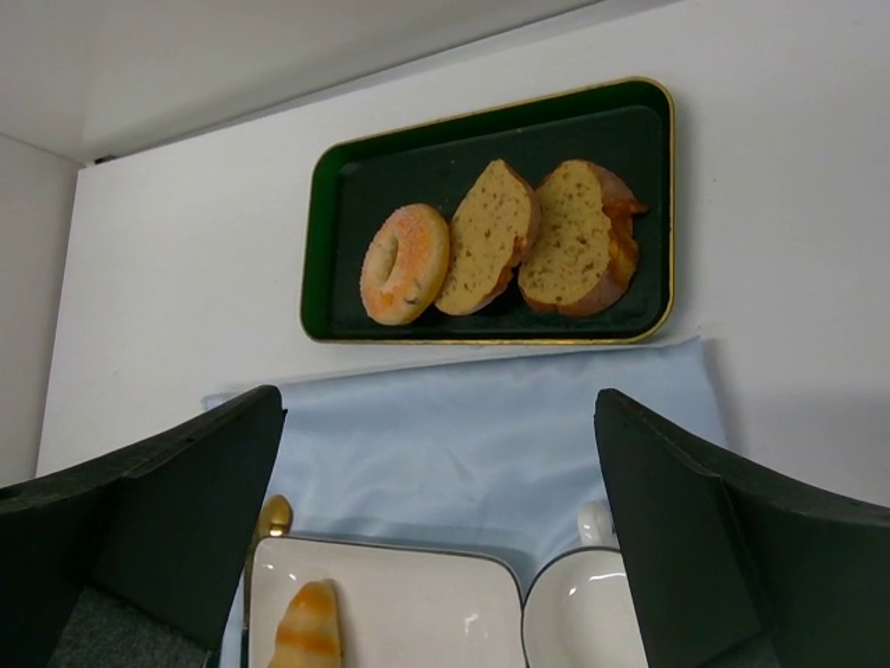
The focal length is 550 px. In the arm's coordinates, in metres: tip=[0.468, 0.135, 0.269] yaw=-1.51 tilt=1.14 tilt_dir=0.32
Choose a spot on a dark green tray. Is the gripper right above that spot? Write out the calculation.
Dark green tray: pixel (320, 237)
Going straight down, the gripper lands at: (635, 422)
Offset right in the image ~ -0.264 m
Offset up in the image ~ 0.170 m
Image right, in the arm's axes = (cos(yaw), sin(yaw)) = (cos(-1.51), sin(-1.51)) = (0.061, -0.998)
Image up, in the arm's axes = (-sin(yaw), cos(yaw)) = (0.998, 0.061)
Move = offset right * image right + offset up * image up = -0.264 * (0.061, -0.998) + 0.170 * (0.998, 0.061) = (0.154, 0.274) m
Target = tip + move = (0.468, 0.135) + (0.154, 0.274) = (0.622, 0.409) m
Length of the move = sqrt(0.154**2 + 0.274**2) = 0.314 m
Lined up (within 0.02 m)? 0.314 >= 0.02, so no
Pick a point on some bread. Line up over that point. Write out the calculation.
Bread: pixel (306, 633)
Going straight down, the gripper lands at: (635, 422)
Offset right in the image ~ -0.243 m
Offset up in the image ~ -0.157 m
Image right, in the arm's axes = (cos(yaw), sin(yaw)) = (cos(-1.51), sin(-1.51)) = (0.061, -0.998)
Image up, in the arm's axes = (-sin(yaw), cos(yaw)) = (0.998, 0.061)
Move = offset right * image right + offset up * image up = -0.243 * (0.061, -0.998) + (-0.157) * (0.998, 0.061) = (-0.172, 0.233) m
Target = tip + move = (0.468, 0.135) + (-0.172, 0.233) = (0.296, 0.368) m
Length of the move = sqrt((-0.172)**2 + 0.233**2) = 0.290 m
Already lined up (within 0.02 m)? 0.290 >= 0.02, so no
